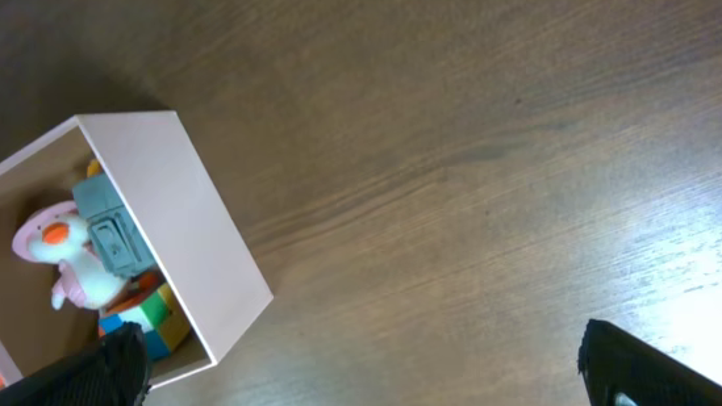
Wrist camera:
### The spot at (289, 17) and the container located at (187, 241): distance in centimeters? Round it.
approx. 19 centimetres

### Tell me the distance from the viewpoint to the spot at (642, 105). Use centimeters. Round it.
approx. 30 centimetres

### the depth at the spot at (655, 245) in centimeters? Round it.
approx. 32 centimetres

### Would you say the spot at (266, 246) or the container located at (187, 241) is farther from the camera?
the spot at (266, 246)

